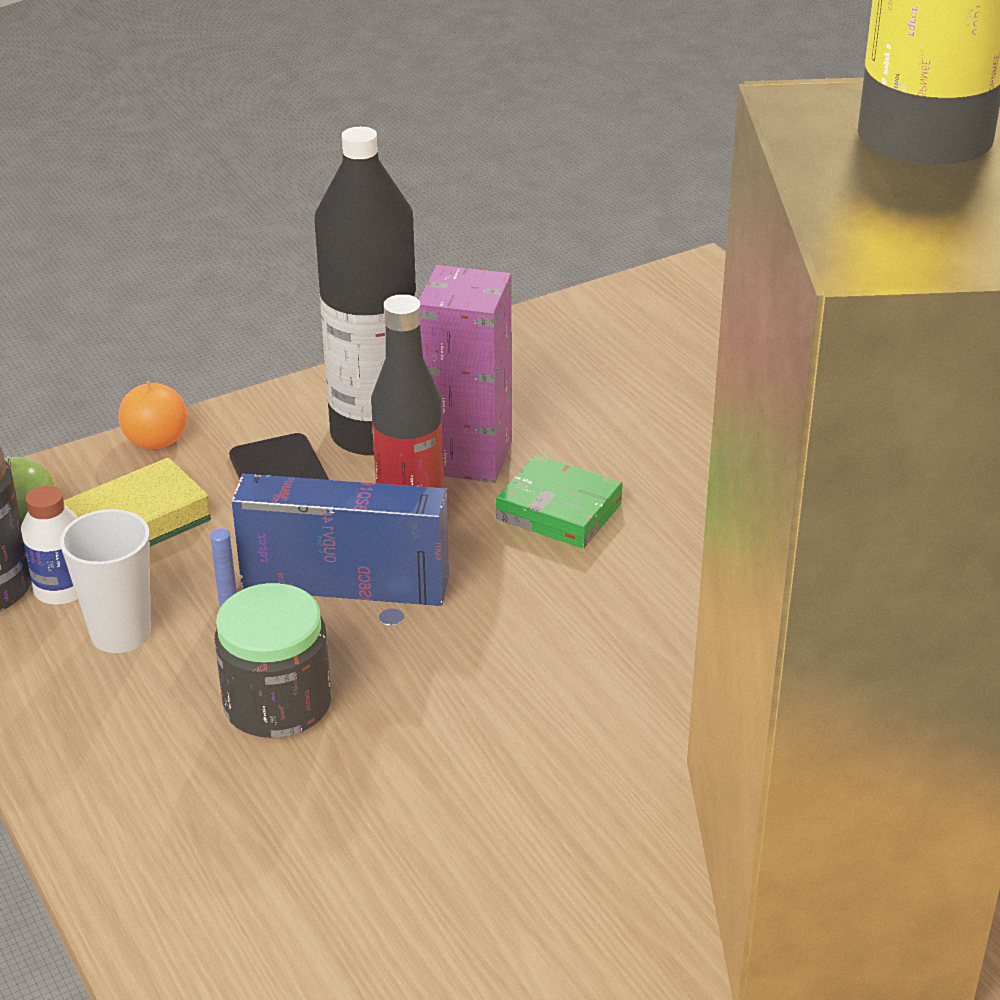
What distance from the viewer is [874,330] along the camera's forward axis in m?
0.94

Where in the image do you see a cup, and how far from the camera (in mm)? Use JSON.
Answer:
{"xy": [112, 582], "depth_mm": 1514}

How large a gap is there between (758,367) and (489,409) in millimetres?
629

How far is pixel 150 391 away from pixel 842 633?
896 mm

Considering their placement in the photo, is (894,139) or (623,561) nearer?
(894,139)

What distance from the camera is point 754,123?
108.1 cm

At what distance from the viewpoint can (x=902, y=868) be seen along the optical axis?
1189 millimetres

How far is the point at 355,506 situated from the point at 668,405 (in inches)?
16.36

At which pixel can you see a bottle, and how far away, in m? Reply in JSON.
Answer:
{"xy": [359, 281], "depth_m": 1.674}

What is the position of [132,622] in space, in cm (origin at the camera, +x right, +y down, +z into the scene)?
(-30.1, 10.0, 155.3)

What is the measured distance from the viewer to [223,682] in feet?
4.83

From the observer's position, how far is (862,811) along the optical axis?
1.16 meters

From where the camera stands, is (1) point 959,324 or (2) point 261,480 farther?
(2) point 261,480

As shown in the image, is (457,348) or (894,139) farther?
(457,348)

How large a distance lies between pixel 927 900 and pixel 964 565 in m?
0.28

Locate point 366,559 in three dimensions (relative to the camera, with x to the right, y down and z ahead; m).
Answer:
(-0.112, 0.050, 1.593)

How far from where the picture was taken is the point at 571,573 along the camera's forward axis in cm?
164.9

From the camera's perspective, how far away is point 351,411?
176.3 cm

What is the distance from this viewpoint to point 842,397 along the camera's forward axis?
0.97 metres
